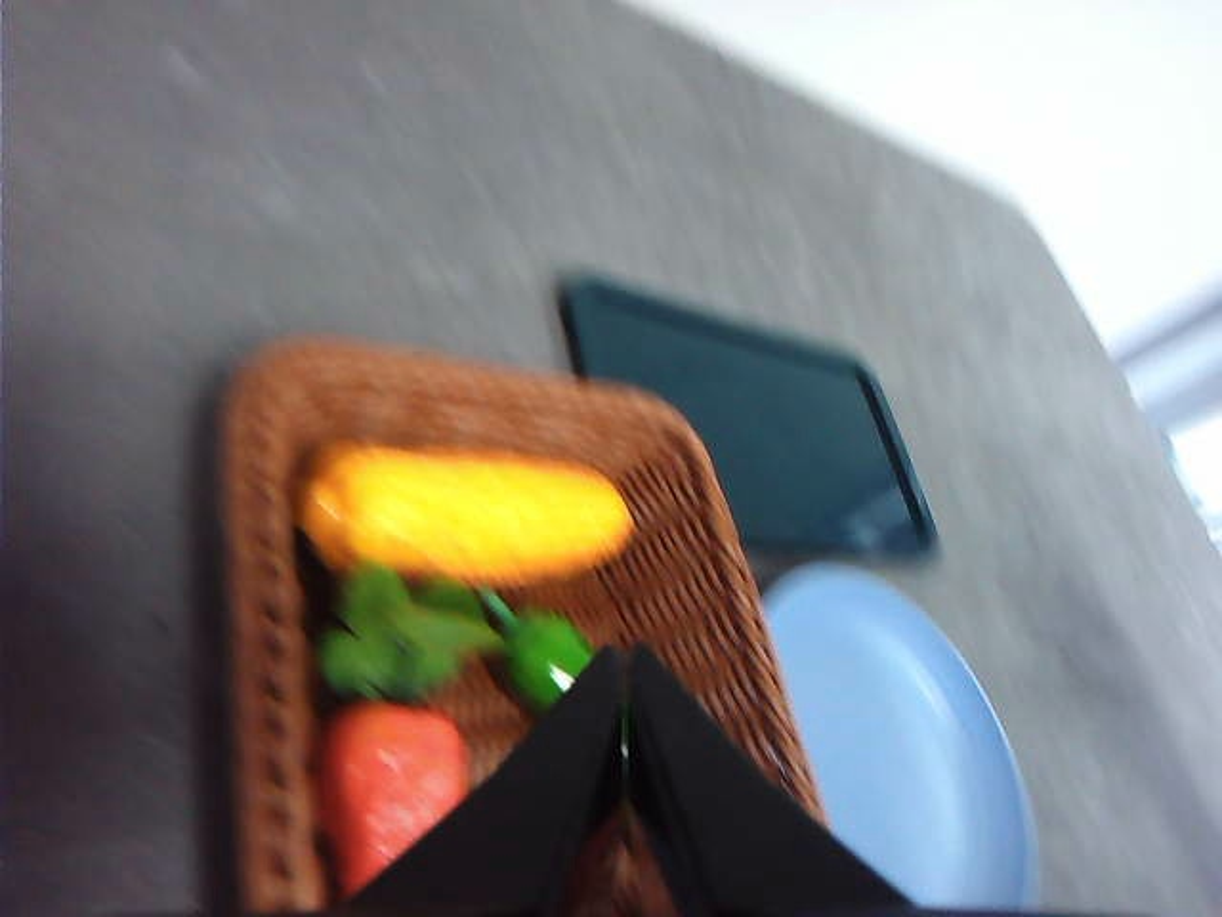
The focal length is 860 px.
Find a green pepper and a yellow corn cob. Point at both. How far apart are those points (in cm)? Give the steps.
Green pepper: pixel (548, 650), depth ~ 30.5 cm
Yellow corn cob: pixel (461, 514), depth ~ 28.9 cm
Offset in the image plane ~ 5.6 cm
Depth offset = 30.5 - 28.9 = 1.6 cm
Total distance = sqrt(offset in the image plane**2 + depth offset**2) = sqrt(5.6**2 + 1.6**2) = 5.8 cm
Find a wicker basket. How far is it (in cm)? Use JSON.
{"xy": [676, 593], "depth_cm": 36.3}
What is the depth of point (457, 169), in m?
0.474
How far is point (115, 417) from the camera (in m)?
0.298
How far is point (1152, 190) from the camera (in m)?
1.071
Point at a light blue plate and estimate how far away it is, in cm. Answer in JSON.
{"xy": [909, 753], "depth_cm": 46.2}
